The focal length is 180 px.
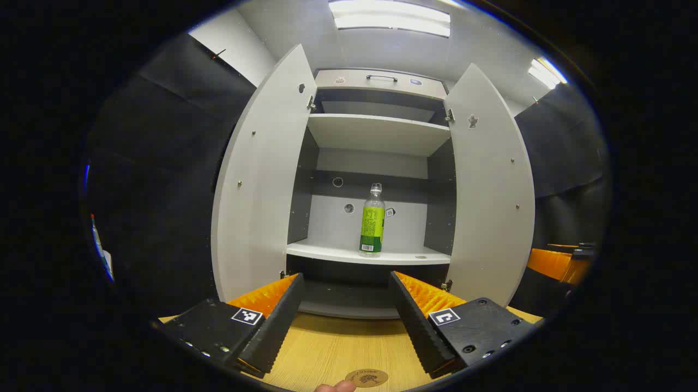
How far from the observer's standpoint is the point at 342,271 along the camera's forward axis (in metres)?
0.62

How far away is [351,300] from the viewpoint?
468 mm

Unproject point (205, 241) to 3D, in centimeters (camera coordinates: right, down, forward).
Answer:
(-77.1, 25.1, 65.2)

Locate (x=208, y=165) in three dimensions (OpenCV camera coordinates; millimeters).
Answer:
(-752, -198, 669)

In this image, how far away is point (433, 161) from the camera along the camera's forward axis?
62.1 centimetres

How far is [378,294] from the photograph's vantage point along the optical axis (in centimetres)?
52.6

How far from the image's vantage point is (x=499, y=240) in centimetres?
22.9

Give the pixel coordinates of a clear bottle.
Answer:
(372,220)

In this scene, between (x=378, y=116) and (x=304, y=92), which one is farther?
(x=378, y=116)

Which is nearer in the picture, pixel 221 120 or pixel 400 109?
pixel 400 109

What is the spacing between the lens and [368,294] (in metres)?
0.52

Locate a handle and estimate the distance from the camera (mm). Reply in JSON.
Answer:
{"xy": [381, 78], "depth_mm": 489}

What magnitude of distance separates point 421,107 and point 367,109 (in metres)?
0.21

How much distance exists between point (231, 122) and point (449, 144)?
1136mm

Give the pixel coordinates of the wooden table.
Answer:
(327, 348)

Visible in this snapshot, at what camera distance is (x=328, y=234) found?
662 millimetres

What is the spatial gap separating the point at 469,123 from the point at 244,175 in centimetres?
50.9

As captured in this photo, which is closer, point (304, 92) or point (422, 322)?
point (422, 322)

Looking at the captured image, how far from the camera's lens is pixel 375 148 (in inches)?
26.35

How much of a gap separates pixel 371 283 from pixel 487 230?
1.657ft

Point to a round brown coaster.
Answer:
(367, 377)
